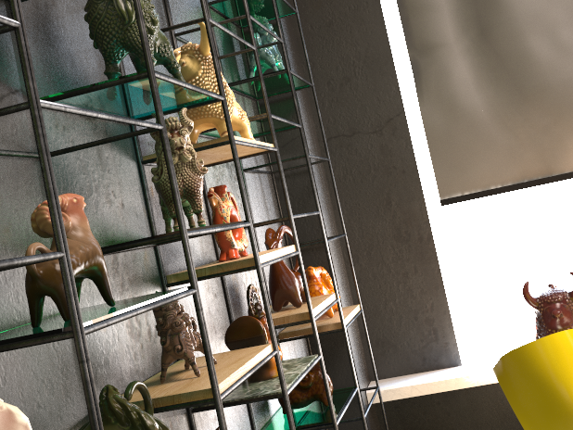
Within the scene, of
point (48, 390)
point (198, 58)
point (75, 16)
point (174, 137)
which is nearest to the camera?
point (48, 390)

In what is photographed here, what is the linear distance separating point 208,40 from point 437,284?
2.00 m

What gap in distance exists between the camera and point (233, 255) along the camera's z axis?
7.71ft

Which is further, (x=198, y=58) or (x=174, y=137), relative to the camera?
(x=198, y=58)

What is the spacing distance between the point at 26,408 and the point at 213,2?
2076 mm

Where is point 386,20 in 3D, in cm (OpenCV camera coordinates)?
(49, -95, 396)

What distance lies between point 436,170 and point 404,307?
2.16 feet

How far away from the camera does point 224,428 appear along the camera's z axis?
1.65 metres

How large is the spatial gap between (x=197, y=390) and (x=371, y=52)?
2.54 metres

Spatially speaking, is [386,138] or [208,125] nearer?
[208,125]

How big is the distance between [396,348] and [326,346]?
1.35 feet

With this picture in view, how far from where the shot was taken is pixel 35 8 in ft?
5.96

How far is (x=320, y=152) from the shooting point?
393 centimetres

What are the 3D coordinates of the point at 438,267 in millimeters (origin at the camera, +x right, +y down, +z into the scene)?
(708, 243, 3836)

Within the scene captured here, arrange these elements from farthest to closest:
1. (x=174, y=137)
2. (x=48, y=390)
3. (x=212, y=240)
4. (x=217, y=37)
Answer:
(x=217, y=37)
(x=212, y=240)
(x=174, y=137)
(x=48, y=390)

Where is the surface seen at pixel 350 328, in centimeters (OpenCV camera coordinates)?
(29, 51, 371)

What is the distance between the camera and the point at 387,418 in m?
3.91

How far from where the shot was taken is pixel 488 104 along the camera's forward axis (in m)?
3.76

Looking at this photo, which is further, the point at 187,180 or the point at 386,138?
the point at 386,138

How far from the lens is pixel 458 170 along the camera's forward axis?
3.80 metres

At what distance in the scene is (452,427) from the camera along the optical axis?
151 inches

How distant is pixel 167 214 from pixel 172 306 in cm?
26

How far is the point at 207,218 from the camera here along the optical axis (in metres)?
2.67
